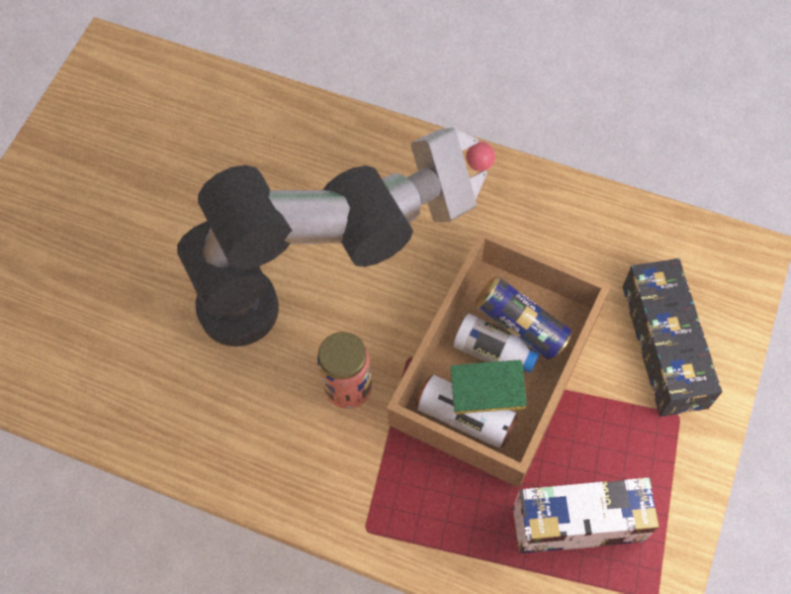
**Question:** How far back from the lens is the ball at pixel 481,156 (metres)? Just the number.
**Answer:** 1.42

**Question:** how about the bottle at pixel 492,344, is it farther than 3 m from the camera
**Answer:** Nope.

**Question:** Along the viewing direction, how far away is point 372,107 (metres)? Just the number.
**Answer:** 1.62

**Question:** i need the depth for the can at pixel 470,423
Report lengths in metres. Just the number.
**Answer:** 1.34

**Question:** So how far away from us is the box at pixel 584,515 in this picture (metres)? Just the number.
**Answer:** 1.24

